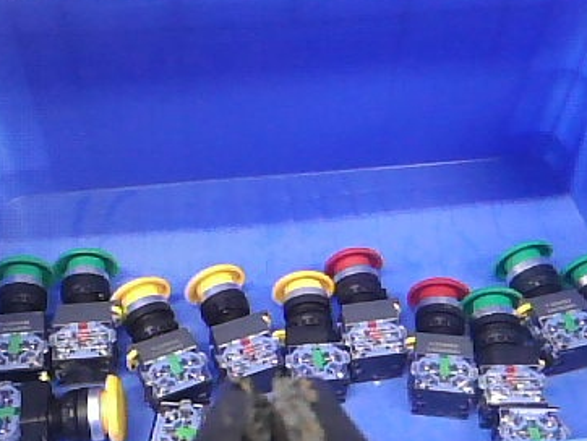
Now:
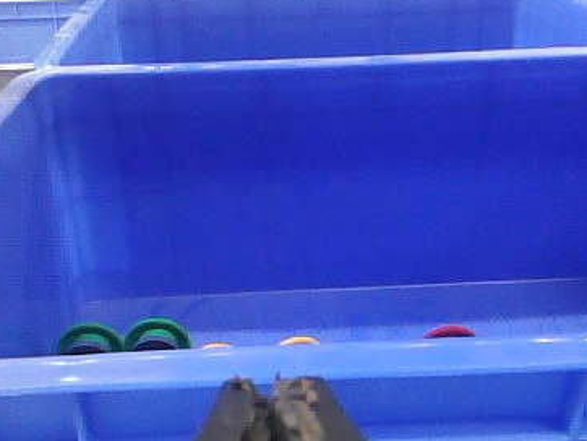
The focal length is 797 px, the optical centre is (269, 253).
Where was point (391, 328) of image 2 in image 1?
[304, 225]
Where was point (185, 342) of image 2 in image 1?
[112, 266]
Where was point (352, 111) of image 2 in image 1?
[268, 23]
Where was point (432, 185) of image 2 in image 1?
[347, 87]
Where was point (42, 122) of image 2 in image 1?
out of view
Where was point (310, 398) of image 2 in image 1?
on the gripper
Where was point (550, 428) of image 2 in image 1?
out of view
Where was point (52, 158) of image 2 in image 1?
out of view
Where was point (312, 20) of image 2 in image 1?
out of view
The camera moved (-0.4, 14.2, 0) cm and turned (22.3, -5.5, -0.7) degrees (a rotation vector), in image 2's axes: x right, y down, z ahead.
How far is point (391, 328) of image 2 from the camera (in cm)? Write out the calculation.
In image 1: (304, 225)
Lens distortion: small
Without the rotation = (304, 225) rotated by (-22.3, 5.5, 0.7) degrees = (385, 550)
Parallax in y = 550 - 328 = 222 px
Pixels from centre = 550 - 253 = 297 px
Depth = (focal length * move down - pixels from centre * move ahead) / parallax = (797 * 14.2 - 297 * 0) / 222 = (11317.4 - 0) / 222 = 11317.4 / 222 = 51.0 cm
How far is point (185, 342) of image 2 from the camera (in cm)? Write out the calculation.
In image 1: (112, 266)
Lens distortion: small
Without the rotation = (112, 266) rotated by (-22.3, 5.5, 0.7) degrees = (179, 591)
Parallax in y = 591 - 342 = 249 px
Pixels from centre = 591 - 253 = 338 px
Depth = (focal length * move down - pixels from centre * move ahead) / parallax = (797 * 14.2 - 338 * 0) / 249 = (11317.4 - 0) / 249 = 11317.4 / 249 = 45.5 cm
